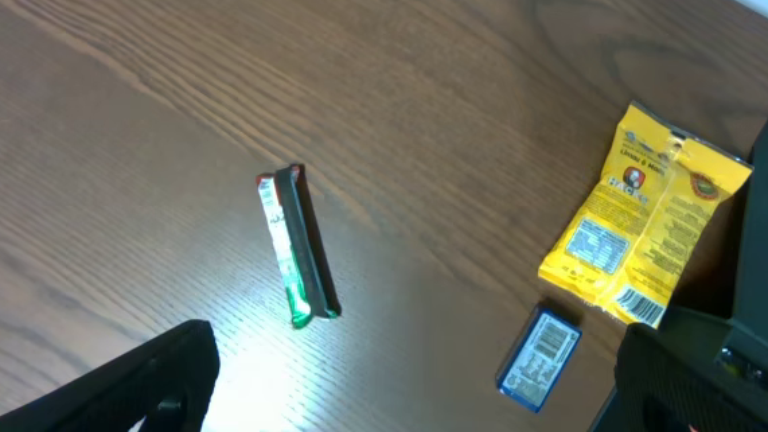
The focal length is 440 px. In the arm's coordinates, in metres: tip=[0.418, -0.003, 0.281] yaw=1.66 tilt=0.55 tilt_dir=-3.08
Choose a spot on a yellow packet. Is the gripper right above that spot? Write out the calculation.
Yellow packet: at (618, 257)
Going straight down, the gripper lands at: (405, 260)
Offset right in the picture ≈ 0.174 m
Offset up in the picture ≈ 0.006 m
Picture right, in the arm's axes = (cos(yaw), sin(yaw)) = (cos(1.66), sin(1.66)) = (-0.089, 0.996)
Picture up, in the arm's axes = (-sin(yaw), cos(yaw)) = (-0.996, -0.089)
Move = offset right × picture right + offset up × picture up = 0.174 × (-0.089, 0.996) + 0.006 × (-0.996, -0.089) = (-0.021, 0.173) m
Goal = tip + move = (0.418, -0.003) + (-0.021, 0.173) = (0.397, 0.170) m
Distance to move = √((-0.021)² + 0.173²) = 0.174 m
Lined up (within 0.02 m)? 0.174 ≥ 0.02, so no
